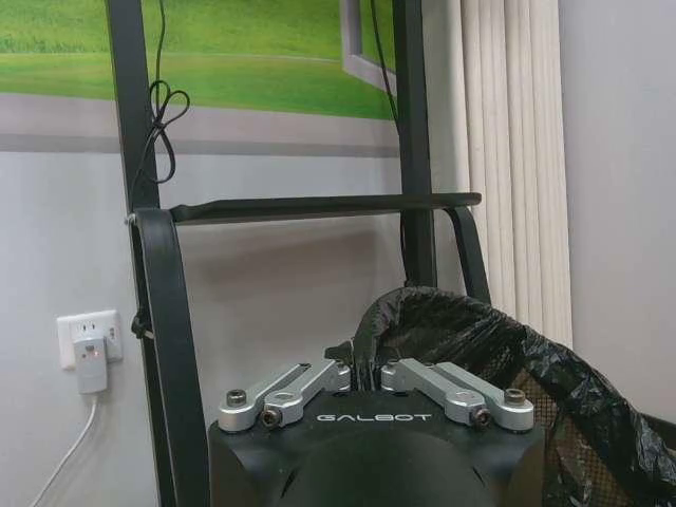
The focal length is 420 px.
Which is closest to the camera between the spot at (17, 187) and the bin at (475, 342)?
The bin at (475, 342)
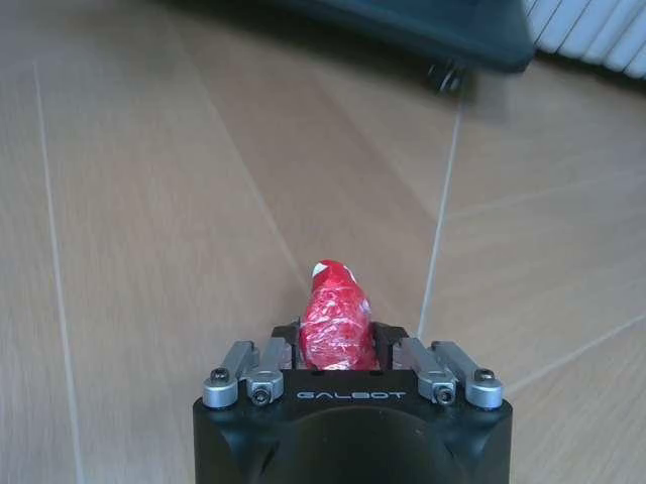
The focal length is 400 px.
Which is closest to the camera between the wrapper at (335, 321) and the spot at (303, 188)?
The wrapper at (335, 321)
